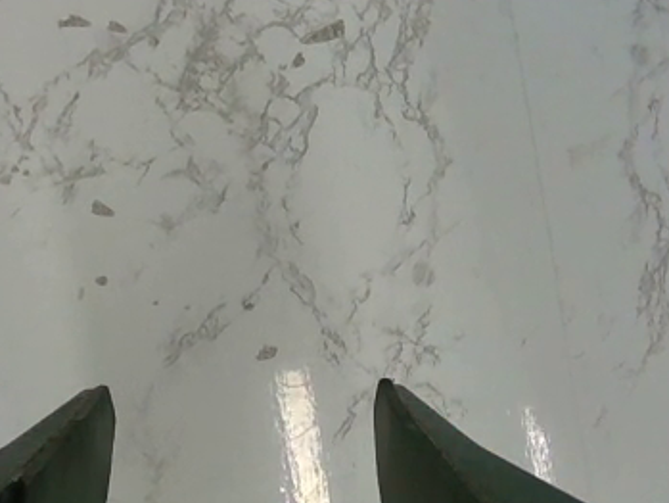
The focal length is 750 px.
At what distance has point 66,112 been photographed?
347 mm

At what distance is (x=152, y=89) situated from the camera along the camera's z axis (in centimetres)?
36.4

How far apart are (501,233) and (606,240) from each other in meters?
0.066

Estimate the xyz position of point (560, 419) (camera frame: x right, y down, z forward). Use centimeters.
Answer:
(12.1, 9.1, 41.2)

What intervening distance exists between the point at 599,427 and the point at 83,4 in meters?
0.346

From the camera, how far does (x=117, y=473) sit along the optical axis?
0.329 meters

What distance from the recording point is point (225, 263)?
0.362 m

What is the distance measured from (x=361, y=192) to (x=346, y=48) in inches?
3.00

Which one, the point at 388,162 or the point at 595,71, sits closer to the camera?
the point at 388,162

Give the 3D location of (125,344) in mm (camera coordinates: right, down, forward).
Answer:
(-97, 43, 340)

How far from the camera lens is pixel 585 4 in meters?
0.459

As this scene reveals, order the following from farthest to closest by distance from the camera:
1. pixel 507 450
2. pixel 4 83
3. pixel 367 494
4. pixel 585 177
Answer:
pixel 585 177
pixel 507 450
pixel 367 494
pixel 4 83

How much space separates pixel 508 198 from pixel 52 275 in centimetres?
24.2

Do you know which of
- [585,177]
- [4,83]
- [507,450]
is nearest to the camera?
[4,83]

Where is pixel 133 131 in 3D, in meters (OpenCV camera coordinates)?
(-0.097, -0.057, 0.357)

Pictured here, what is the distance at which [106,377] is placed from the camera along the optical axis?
33.5cm

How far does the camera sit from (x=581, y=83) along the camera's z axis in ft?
1.474

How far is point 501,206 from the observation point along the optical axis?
16.51 inches

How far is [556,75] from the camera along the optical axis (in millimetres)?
444

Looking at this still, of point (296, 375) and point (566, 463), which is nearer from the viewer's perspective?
point (296, 375)

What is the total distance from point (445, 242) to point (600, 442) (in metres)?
0.139

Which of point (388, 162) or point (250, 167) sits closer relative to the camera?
point (250, 167)

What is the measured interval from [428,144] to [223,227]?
12.1cm
